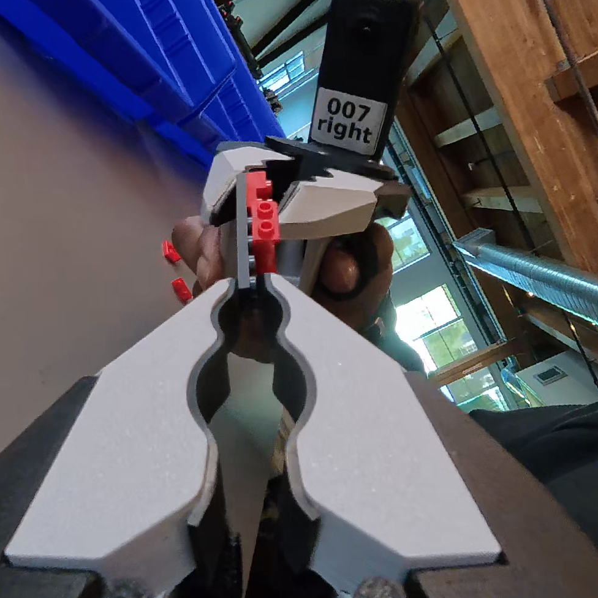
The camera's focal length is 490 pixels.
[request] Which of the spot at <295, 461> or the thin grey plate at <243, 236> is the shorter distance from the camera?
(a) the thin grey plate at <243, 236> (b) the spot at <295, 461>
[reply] b
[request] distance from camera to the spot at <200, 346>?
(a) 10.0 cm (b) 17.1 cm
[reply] a
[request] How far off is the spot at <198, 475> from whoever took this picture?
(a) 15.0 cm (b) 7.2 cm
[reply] b
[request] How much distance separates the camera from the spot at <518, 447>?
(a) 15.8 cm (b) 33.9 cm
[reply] b
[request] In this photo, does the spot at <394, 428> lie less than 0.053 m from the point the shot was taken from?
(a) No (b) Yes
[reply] a
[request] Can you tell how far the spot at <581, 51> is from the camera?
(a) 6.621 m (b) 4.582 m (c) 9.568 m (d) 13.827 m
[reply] b
